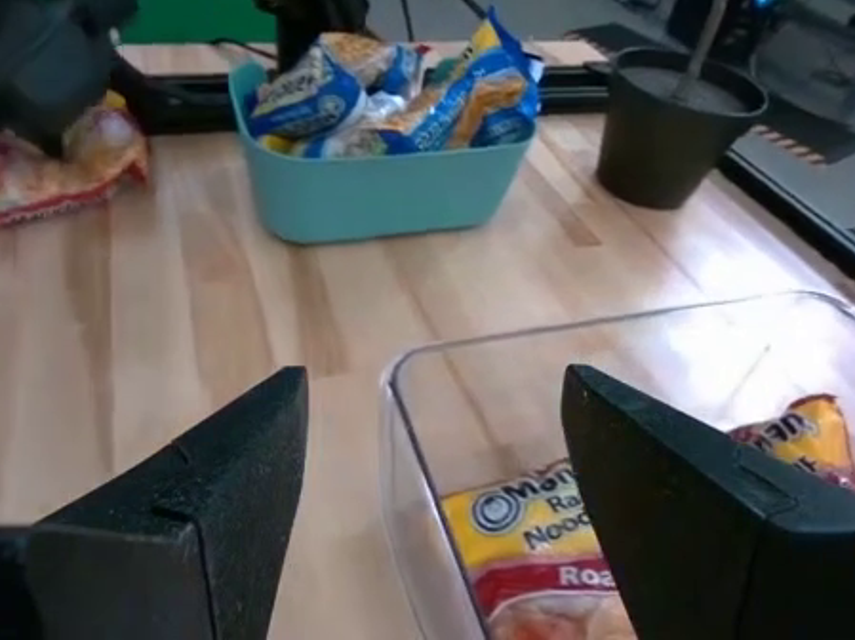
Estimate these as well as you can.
> Which is closer to the hand's fingertips, the teal bin near (330, 200) or the orange-edged Maruchan packet near (12, 185)?
(a) the teal bin
(b) the orange-edged Maruchan packet
a
